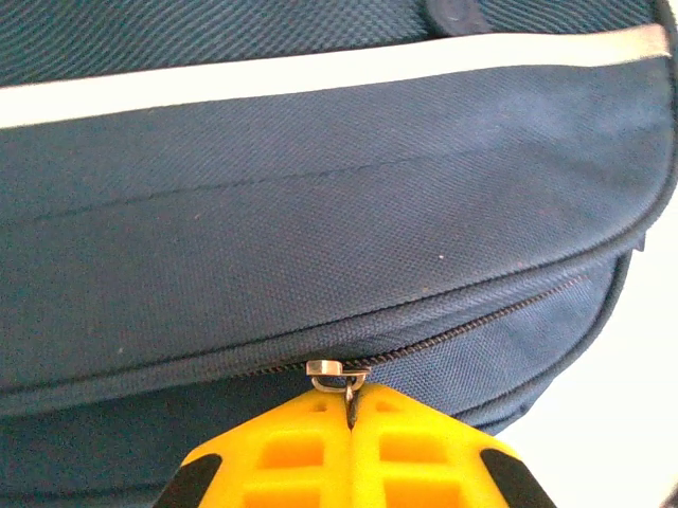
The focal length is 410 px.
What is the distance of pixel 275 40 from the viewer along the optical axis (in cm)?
10.1

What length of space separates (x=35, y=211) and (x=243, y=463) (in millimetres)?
68

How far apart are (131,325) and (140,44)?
64 millimetres

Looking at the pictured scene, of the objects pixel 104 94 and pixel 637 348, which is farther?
pixel 637 348

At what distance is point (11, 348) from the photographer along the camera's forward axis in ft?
0.262

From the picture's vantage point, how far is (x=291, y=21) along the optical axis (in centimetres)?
10.2

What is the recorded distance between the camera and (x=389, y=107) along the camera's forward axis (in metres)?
0.106

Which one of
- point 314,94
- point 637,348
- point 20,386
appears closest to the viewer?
point 20,386

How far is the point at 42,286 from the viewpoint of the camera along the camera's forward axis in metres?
0.083

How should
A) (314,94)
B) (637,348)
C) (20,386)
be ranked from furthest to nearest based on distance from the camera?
(637,348) → (314,94) → (20,386)

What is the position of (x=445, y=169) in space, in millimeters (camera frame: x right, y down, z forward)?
(27, -22, 107)

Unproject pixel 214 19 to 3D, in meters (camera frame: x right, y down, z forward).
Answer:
(-0.031, -0.056, 0.097)

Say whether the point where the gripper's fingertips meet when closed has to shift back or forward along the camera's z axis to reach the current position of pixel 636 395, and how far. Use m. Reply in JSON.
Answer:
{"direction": "forward", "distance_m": 0.197}

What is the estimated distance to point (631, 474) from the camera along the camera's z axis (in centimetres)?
28.4

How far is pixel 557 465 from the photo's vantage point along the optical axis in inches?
10.39

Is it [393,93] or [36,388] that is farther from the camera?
[393,93]

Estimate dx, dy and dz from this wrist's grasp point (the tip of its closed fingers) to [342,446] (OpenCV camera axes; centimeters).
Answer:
(-0.2, -0.4, -2.9)

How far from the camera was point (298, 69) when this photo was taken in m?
0.102

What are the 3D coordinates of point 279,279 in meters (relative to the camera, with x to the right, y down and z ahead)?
(-0.014, 0.006, 0.092)

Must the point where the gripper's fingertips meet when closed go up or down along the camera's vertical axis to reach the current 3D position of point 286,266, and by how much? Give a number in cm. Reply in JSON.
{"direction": "up", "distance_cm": 3.2}

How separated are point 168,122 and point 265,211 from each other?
0.100 feet

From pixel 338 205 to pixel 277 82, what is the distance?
0.034 meters

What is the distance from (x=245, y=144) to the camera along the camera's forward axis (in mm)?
97

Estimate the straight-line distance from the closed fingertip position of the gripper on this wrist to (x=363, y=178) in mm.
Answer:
53

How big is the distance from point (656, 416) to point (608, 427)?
4.7cm

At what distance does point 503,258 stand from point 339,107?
57 millimetres
